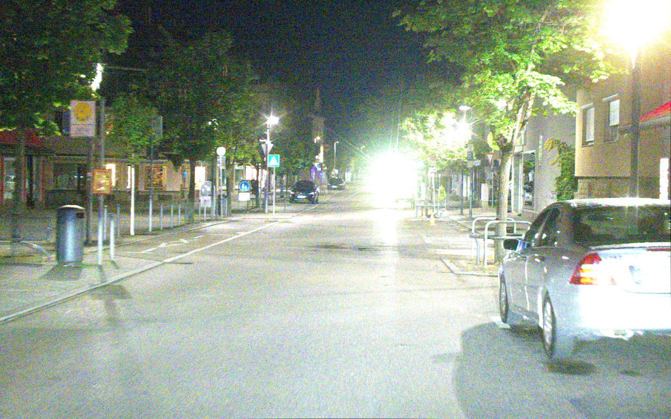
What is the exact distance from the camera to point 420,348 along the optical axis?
36.8ft

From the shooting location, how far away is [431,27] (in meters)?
22.4

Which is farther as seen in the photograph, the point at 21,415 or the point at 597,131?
the point at 597,131

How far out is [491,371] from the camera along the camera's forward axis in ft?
32.9

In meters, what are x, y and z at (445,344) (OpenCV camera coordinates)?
(1.09, 1.35, 11.67)

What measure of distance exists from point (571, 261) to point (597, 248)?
41 cm

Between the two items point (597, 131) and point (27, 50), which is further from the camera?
point (597, 131)

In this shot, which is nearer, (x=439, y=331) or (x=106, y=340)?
(x=106, y=340)

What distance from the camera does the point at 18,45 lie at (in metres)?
22.8

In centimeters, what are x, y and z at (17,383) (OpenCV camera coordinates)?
(-239, 134, 907)

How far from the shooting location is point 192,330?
41.0 ft

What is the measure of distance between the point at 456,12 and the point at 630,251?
43.8ft

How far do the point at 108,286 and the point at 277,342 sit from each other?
651cm

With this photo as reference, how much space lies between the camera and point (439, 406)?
8.26m

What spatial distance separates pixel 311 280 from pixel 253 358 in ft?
27.2

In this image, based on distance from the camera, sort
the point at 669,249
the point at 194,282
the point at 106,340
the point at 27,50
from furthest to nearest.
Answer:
1. the point at 27,50
2. the point at 194,282
3. the point at 106,340
4. the point at 669,249

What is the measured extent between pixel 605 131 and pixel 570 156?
1088cm

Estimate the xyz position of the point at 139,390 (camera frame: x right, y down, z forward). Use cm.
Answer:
(-143, 136, 884)

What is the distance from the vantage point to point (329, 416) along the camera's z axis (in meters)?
7.93

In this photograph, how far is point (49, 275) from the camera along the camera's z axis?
18577mm

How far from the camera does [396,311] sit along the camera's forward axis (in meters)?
14.5

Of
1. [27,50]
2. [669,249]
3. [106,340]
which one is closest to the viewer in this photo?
[669,249]

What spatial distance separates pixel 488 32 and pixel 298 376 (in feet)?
48.8
